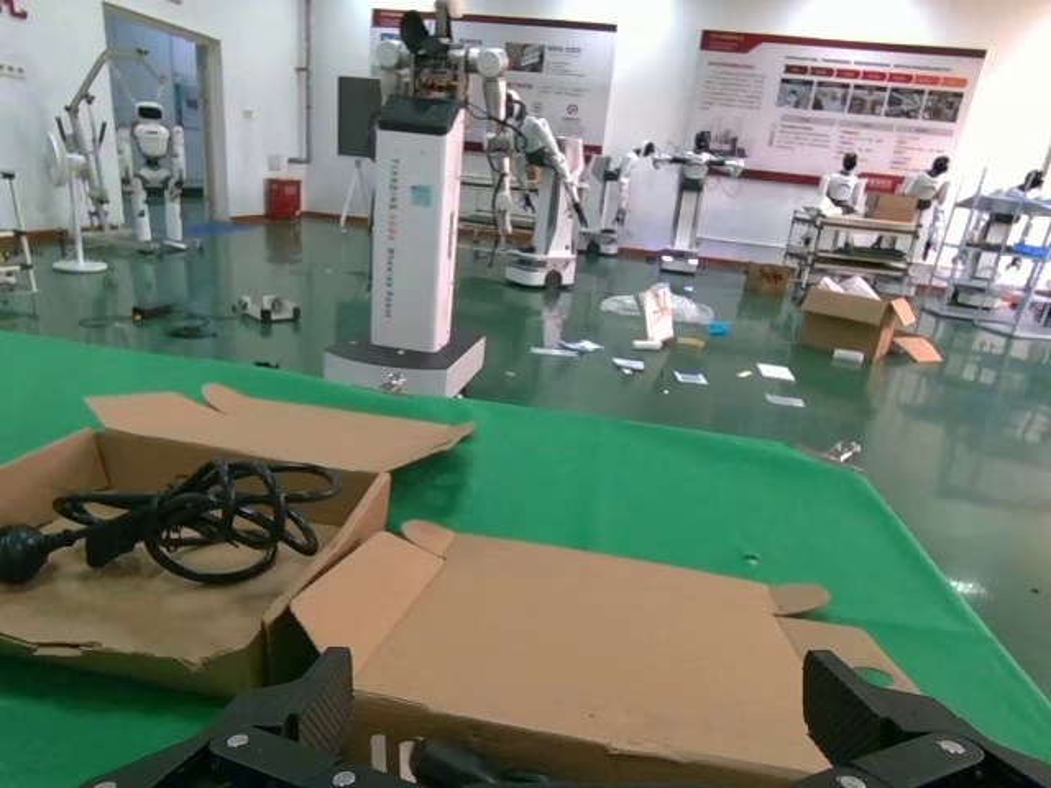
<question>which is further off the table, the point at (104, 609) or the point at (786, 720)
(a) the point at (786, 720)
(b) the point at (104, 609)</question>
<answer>a</answer>
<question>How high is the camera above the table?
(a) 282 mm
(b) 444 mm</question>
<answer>a</answer>
